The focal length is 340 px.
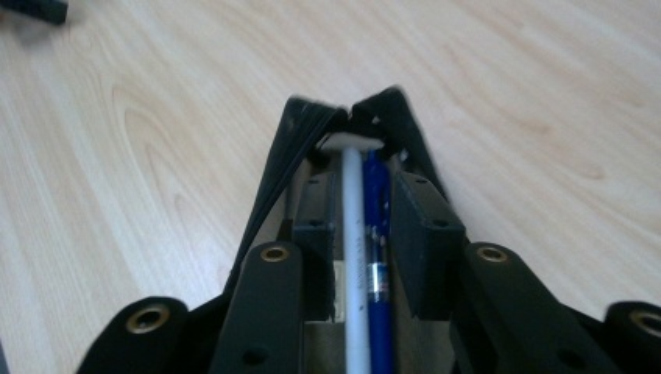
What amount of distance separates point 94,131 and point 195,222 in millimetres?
116

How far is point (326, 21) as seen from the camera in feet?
0.915

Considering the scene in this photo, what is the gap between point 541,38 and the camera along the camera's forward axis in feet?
0.842

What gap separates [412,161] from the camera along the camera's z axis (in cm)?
14.2

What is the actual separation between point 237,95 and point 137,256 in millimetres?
131

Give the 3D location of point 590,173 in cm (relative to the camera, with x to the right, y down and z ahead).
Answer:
(16.4, -0.8, 21.1)

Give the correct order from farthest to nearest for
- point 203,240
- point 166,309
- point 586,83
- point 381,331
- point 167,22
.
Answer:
1. point 167,22
2. point 586,83
3. point 203,240
4. point 381,331
5. point 166,309

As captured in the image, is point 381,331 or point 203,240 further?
point 203,240

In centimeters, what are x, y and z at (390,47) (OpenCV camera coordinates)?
(4.7, -10.8, 26.3)

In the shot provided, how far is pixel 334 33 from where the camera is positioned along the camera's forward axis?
0.273m

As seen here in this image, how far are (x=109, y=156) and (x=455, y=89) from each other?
25.4 centimetres

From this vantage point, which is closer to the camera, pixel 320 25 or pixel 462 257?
pixel 462 257

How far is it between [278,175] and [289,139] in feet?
0.071

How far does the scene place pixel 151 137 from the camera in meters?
0.246

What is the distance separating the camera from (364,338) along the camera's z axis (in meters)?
0.172

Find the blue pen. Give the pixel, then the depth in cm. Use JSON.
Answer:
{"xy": [378, 257], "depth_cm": 19.0}

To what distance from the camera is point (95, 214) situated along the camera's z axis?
0.225 meters

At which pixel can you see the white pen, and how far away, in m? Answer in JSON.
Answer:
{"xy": [356, 234], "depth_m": 0.188}

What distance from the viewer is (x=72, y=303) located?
0.203 metres
